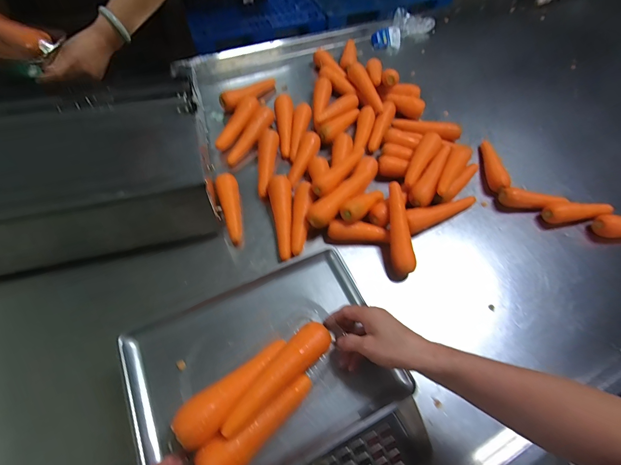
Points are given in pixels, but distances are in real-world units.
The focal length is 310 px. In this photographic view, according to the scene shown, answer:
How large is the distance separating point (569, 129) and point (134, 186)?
3.800 ft

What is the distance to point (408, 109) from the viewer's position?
804 millimetres

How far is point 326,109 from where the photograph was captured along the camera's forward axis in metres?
0.79

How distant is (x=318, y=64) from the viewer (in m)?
0.91

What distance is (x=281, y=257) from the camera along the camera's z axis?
61.0 centimetres

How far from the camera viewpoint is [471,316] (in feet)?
1.94

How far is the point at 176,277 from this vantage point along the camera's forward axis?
0.60 m

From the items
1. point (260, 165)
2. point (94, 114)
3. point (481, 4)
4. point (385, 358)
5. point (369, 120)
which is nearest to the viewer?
point (385, 358)

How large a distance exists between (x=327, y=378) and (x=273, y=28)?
236.5cm

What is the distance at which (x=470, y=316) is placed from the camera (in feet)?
1.94

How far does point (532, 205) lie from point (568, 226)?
0.09 meters

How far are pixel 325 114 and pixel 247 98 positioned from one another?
205 millimetres

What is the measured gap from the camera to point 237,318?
1.496 ft

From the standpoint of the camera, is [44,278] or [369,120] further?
[369,120]

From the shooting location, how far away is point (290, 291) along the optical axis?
480 millimetres

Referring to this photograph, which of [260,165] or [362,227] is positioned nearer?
[362,227]

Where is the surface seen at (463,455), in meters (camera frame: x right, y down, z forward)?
(0.233, 0.340, 0.474)

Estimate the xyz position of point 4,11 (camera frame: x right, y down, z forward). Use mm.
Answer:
(-707, -512, 718)

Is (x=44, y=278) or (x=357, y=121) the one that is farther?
(x=357, y=121)

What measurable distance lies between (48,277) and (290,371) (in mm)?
535

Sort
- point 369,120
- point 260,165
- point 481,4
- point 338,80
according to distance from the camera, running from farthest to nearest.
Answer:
point 481,4
point 338,80
point 369,120
point 260,165

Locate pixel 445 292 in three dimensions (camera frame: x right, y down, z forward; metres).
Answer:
(0.268, 0.120, 0.617)

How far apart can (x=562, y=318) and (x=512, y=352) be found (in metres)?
0.13
